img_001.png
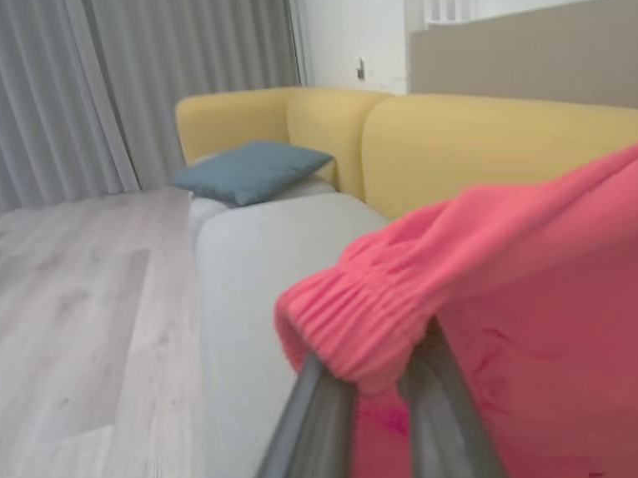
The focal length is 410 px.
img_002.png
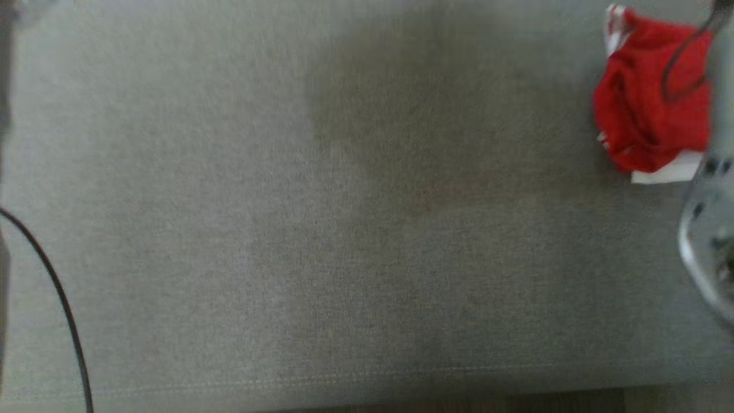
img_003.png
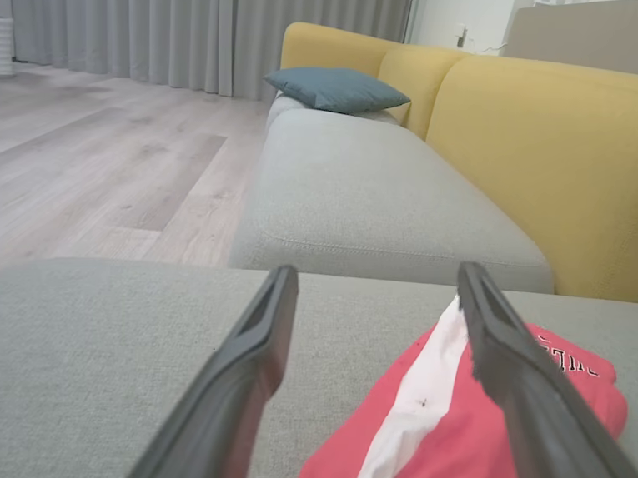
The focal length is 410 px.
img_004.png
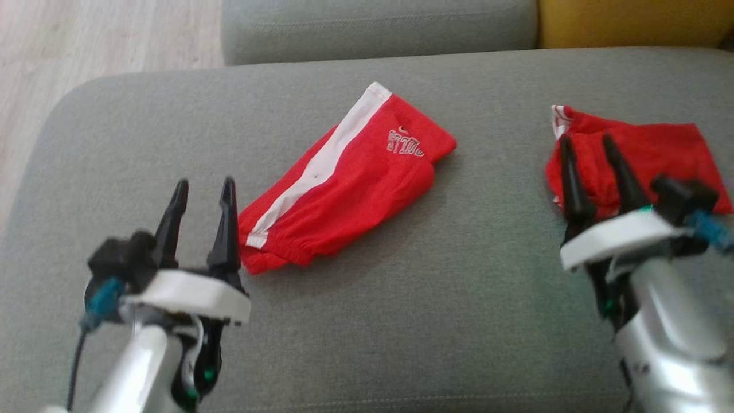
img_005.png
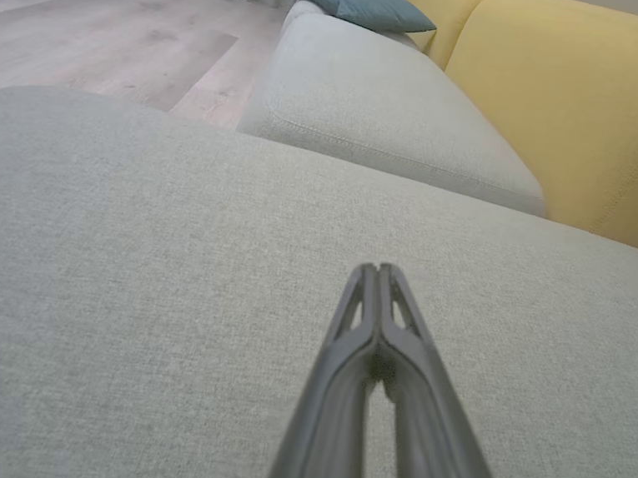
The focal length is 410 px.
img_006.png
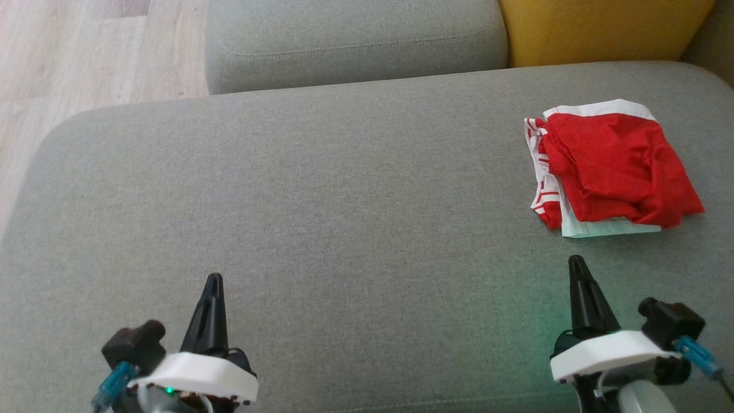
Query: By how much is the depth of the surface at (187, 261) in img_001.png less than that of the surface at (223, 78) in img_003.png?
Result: 1.61 m
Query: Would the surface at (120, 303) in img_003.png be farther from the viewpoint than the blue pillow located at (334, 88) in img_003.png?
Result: no
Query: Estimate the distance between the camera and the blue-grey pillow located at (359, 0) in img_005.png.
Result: 1.56 m
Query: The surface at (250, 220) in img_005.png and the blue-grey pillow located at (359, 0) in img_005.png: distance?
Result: 1.56 m
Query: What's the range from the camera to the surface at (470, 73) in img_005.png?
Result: 1.30 m
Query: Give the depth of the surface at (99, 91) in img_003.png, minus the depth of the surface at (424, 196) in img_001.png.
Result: 1.89 m
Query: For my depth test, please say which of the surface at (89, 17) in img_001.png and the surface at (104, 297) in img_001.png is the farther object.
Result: the surface at (89, 17) in img_001.png
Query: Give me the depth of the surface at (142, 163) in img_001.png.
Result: 3.42 m
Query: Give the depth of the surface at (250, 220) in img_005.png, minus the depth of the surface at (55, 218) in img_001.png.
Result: -2.62 m
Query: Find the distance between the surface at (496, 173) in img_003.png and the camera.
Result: 1.02 m
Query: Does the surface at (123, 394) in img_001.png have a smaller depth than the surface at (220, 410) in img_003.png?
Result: no
